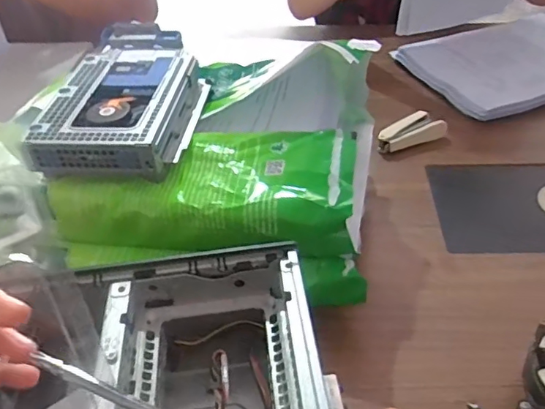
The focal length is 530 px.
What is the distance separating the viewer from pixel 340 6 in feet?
3.475

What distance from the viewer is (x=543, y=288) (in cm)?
49.4

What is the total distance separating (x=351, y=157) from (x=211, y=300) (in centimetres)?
16.2

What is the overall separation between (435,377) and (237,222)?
20.4 centimetres

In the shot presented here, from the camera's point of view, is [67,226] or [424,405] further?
[67,226]

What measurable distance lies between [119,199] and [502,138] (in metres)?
0.514

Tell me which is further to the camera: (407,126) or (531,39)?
(531,39)

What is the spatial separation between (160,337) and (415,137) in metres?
0.427

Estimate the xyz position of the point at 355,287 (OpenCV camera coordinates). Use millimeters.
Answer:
(69, 69, 436)

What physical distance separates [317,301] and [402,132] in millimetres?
313

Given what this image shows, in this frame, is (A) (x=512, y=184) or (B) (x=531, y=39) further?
(B) (x=531, y=39)

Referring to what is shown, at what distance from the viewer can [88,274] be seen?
0.397 metres

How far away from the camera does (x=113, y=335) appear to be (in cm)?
35.8

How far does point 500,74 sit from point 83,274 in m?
0.678

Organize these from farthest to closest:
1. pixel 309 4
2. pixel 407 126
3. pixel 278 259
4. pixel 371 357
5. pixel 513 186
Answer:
pixel 309 4, pixel 407 126, pixel 513 186, pixel 371 357, pixel 278 259

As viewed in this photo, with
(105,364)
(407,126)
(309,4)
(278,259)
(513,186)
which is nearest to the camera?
(105,364)

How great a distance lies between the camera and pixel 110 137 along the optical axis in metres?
0.444

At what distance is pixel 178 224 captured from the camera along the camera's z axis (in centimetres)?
44.7

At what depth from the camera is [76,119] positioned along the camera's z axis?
46.7 cm

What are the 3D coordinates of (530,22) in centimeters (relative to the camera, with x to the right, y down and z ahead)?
(47.3, -33.4, 95.2)

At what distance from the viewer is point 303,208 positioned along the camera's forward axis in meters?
0.422

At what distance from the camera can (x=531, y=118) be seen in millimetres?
755

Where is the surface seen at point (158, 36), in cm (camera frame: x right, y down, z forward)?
(-11.9, -17.7, 56.9)
